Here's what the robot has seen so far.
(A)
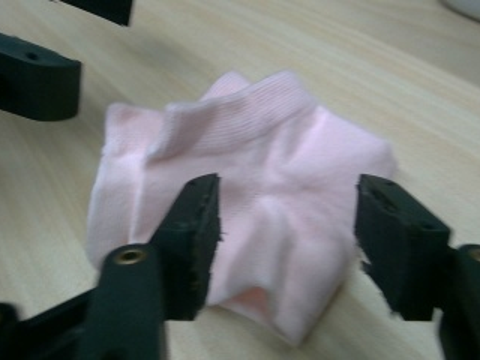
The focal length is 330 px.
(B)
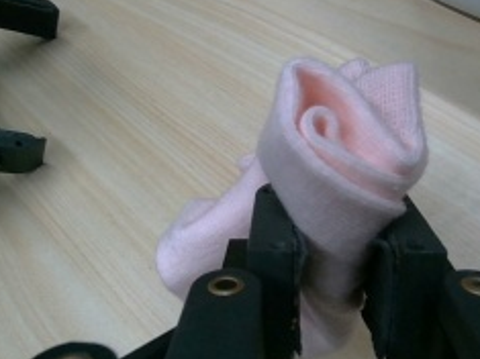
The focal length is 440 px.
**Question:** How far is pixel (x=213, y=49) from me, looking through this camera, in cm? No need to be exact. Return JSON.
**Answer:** {"value_cm": 24}

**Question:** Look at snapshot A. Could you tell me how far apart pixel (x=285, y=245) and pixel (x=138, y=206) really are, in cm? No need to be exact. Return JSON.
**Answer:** {"value_cm": 5}

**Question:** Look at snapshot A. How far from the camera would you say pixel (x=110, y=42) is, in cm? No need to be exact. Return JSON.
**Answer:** {"value_cm": 23}

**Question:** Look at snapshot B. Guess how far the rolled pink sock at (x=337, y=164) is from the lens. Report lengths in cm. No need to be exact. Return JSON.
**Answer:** {"value_cm": 8}

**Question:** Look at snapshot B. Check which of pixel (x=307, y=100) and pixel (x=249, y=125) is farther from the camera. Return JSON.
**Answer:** {"value": "pixel (x=249, y=125)"}

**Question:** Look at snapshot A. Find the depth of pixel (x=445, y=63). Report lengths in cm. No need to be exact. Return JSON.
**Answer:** {"value_cm": 16}

